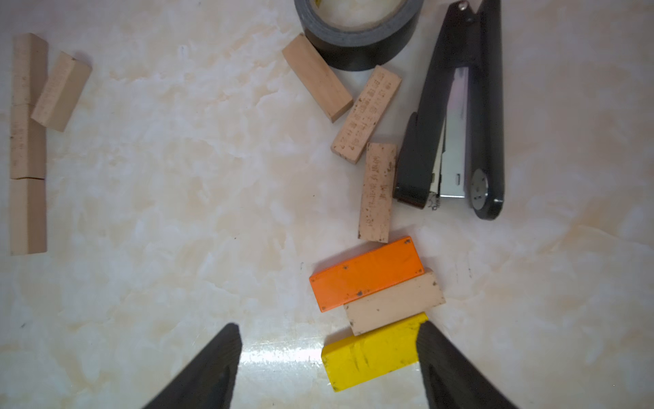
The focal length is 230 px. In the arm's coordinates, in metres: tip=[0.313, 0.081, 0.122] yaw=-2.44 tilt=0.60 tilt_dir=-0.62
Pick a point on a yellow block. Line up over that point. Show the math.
Yellow block: pixel (371, 357)
Going straight down, the gripper lands at: (345, 285)
Error right in the picture ≈ 0.020 m
Error up in the picture ≈ -0.051 m
Picture right, in the arm's axes = (cos(yaw), sin(yaw)) = (cos(-2.44), sin(-2.44)) = (-0.764, -0.645)
Picture up, in the arm's axes = (-sin(yaw), cos(yaw)) = (0.645, -0.764)
Move = error right · picture right + error up · picture up = 0.020 · (-0.764, -0.645) + (-0.051) · (0.645, -0.764) = (-0.048, 0.026) m
New position = tip + move = (0.313, 0.081) + (-0.048, 0.026) = (0.265, 0.107) m
Length of the move = √((-0.048)² + 0.026²) = 0.055 m
Lined up before moving (within 0.02 m)? 0.055 ≥ 0.02, so no
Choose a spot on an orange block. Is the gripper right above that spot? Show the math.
Orange block: pixel (366, 274)
Going straight down, the gripper lands at: (345, 285)
Error right in the picture ≈ 0.017 m
Error up in the picture ≈ 0.009 m
Picture right, in the arm's axes = (cos(yaw), sin(yaw)) = (cos(-2.44), sin(-2.44)) = (-0.764, -0.645)
Picture up, in the arm's axes = (-sin(yaw), cos(yaw)) = (0.645, -0.764)
Move = error right · picture right + error up · picture up = 0.017 · (-0.764, -0.645) + 0.009 · (0.645, -0.764) = (-0.007, -0.018) m
New position = tip + move = (0.313, 0.081) + (-0.007, -0.018) = (0.306, 0.063) m
Length of the move = √((-0.007)² + (-0.018)²) = 0.019 m
Lined up (within 0.02 m)? 0.019 < 0.02, so yes
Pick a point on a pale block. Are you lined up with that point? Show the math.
Pale block: pixel (394, 304)
Going straight down, the gripper lands at: (345, 285)
Error right in the picture ≈ 0.039 m
Error up in the picture ≈ -0.012 m
Picture right, in the arm's axes = (cos(yaw), sin(yaw)) = (cos(-2.44), sin(-2.44)) = (-0.764, -0.645)
Picture up, in the arm's axes = (-sin(yaw), cos(yaw)) = (0.645, -0.764)
Move = error right · picture right + error up · picture up = 0.039 · (-0.764, -0.645) + (-0.012) · (0.645, -0.764) = (-0.038, -0.016) m
New position = tip + move = (0.313, 0.081) + (-0.038, -0.016) = (0.275, 0.065) m
Length of the move = √((-0.038)² + (-0.016)²) = 0.041 m
Lined up (within 0.02 m)? 0.041 ≥ 0.02, so no
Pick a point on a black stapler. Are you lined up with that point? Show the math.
Black stapler: pixel (459, 116)
Going straight down, the gripper lands at: (345, 285)
Error right in the picture ≈ 0.087 m
Error up in the picture ≈ 0.122 m
Picture right, in the arm's axes = (cos(yaw), sin(yaw)) = (cos(-2.44), sin(-2.44)) = (-0.764, -0.645)
Picture up, in the arm's axes = (-sin(yaw), cos(yaw)) = (0.645, -0.764)
Move = error right · picture right + error up · picture up = 0.087 · (-0.764, -0.645) + 0.122 · (0.645, -0.764) = (0.012, -0.149) m
New position = tip + move = (0.313, 0.081) + (0.012, -0.149) = (0.325, -0.068) m
Length of the move = √(0.012² + (-0.149)²) = 0.149 m
Lined up (within 0.02 m)? 0.149 ≥ 0.02, so no
